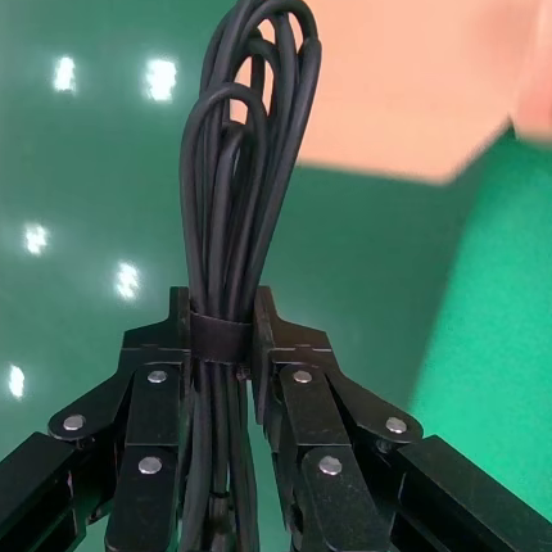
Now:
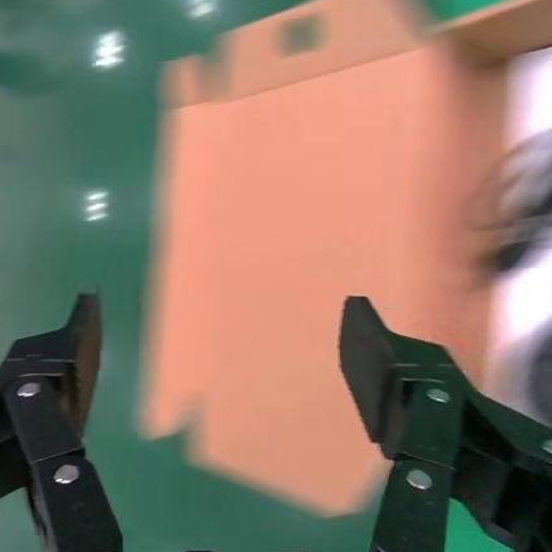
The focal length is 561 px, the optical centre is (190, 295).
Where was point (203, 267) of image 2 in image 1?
out of view
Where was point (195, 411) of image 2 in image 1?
hidden
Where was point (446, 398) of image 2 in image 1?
on the gripper
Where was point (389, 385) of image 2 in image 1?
on the gripper
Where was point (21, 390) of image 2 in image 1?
on the gripper
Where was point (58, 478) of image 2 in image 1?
on the gripper
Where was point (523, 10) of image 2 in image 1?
out of view
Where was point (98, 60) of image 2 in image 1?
out of view
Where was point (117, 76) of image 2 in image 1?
out of view
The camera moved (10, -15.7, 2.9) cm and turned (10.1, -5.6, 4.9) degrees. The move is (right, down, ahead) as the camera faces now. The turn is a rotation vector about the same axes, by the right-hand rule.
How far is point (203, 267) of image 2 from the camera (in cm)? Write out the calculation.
In image 1: out of view, so can't triangulate
Estimated depth: about 44.6 cm
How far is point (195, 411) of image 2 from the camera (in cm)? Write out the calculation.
In image 1: hidden, so can't triangulate
Estimated depth: about 44.8 cm
